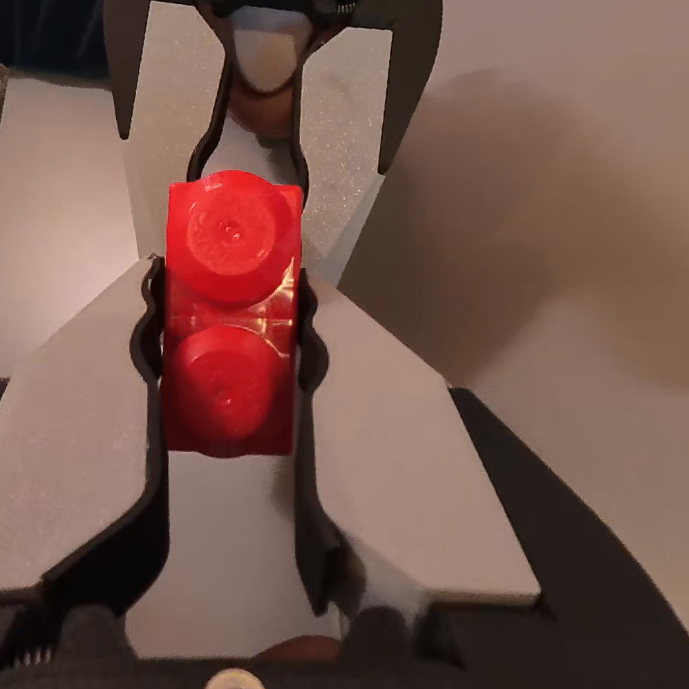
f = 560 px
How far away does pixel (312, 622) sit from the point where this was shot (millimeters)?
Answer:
Its depth is about 195 millimeters.
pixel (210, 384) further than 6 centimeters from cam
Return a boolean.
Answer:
true
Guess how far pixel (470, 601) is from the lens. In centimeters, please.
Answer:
It's about 7 centimeters away.
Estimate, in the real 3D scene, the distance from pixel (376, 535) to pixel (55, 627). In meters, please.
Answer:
Best guess: 0.04 meters.
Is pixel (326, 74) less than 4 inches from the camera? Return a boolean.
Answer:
false
